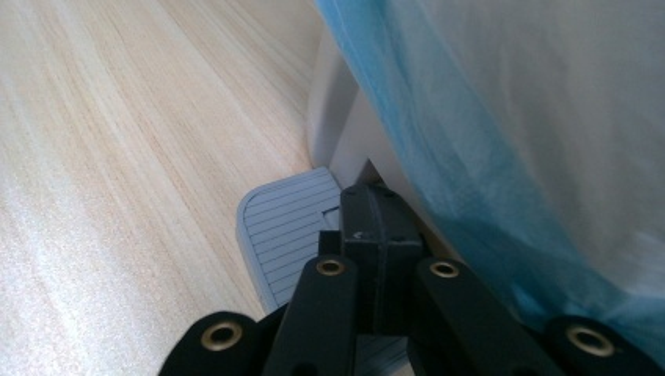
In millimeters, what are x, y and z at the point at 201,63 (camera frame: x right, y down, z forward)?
(-57, -54, 148)

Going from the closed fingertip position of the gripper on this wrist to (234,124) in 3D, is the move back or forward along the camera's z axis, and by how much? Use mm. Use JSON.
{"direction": "forward", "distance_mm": 23}

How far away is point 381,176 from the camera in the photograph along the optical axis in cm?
8.8

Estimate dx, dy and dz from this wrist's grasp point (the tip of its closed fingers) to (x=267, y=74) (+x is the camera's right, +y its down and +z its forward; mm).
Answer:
(-38, -58, 42)

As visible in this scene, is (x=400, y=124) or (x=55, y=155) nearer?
(x=400, y=124)

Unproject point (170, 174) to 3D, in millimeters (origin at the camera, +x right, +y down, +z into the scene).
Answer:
(-55, -4, 116)

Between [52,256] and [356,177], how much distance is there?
3.47 inches

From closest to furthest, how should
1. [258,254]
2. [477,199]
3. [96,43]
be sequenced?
[477,199], [258,254], [96,43]

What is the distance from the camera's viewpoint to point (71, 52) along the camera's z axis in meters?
0.13

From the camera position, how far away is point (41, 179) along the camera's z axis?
0.10 metres

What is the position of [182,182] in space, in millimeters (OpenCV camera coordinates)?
(-51, -2, 116)

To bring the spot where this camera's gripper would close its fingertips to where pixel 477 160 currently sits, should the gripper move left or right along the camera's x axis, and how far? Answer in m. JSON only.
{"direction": "right", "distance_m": 0.021}

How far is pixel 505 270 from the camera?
67mm

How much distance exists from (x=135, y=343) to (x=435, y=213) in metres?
0.08

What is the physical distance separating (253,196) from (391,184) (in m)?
0.05

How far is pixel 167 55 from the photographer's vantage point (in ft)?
0.48

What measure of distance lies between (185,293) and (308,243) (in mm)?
38

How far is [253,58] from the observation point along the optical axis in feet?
0.52

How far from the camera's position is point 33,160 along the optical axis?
4.22 inches

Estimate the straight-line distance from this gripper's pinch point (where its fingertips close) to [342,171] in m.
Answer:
0.01

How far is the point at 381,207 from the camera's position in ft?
0.27

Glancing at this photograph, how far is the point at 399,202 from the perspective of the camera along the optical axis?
3.29 inches

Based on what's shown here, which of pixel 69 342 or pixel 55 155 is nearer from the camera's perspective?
pixel 69 342

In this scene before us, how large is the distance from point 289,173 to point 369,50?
6.6 cm

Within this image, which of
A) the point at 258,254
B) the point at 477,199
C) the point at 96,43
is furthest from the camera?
the point at 96,43

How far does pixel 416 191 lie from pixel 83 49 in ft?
0.47
